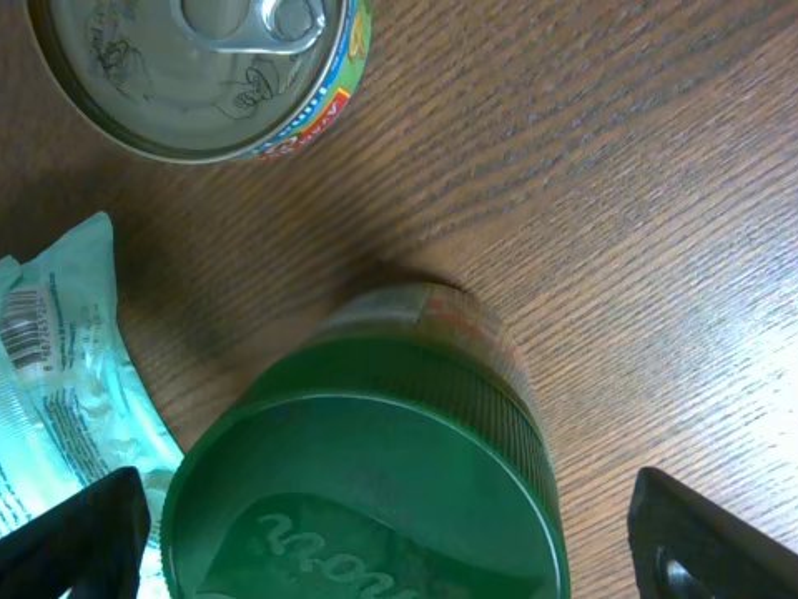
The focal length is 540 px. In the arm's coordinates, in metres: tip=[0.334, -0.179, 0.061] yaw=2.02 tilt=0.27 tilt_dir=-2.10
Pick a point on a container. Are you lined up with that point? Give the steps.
Container: at (190, 102)
Where the gripper would land: (389, 496)
Error right in the picture: about -0.053 m
Error up in the picture: about 0.072 m
Picture right, in the arm's axes = (cos(yaw), sin(yaw)) = (cos(2.02), sin(2.02)) = (-0.434, 0.901)
Picture up, in the arm's axes = (-sin(yaw), cos(yaw)) = (-0.901, -0.434)
Move = error right * picture right + error up * picture up = -0.053 * (-0.434, 0.901) + 0.072 * (-0.901, -0.434) = (-0.042, -0.079) m
New position = tip + move = (0.334, -0.179) + (-0.042, -0.079) = (0.292, -0.258) m
Length of the move = sqrt((-0.042)^2 + (-0.079)^2) = 0.089 m
Lined up (within 0.02 m)? 0.089 >= 0.02, so no
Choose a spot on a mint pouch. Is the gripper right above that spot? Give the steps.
Mint pouch: at (20, 388)
Where the gripper would land: (389, 496)
Error right in the picture: about -0.103 m
Error up in the picture: about 0.001 m
Picture right, in the arm's axes = (cos(yaw), sin(yaw)) = (cos(2.02), sin(2.02)) = (-0.434, 0.901)
Picture up, in the arm's axes = (-sin(yaw), cos(yaw)) = (-0.901, -0.434)
Move = error right * picture right + error up * picture up = -0.103 * (-0.434, 0.901) + 0.001 * (-0.901, -0.434) = (0.044, -0.093) m
New position = tip + move = (0.334, -0.179) + (0.044, -0.093) = (0.378, -0.272) m
Length of the move = sqrt(0.044^2 + (-0.093)^2) = 0.103 m
Lined up (within 0.02 m)? 0.103 >= 0.02, so no
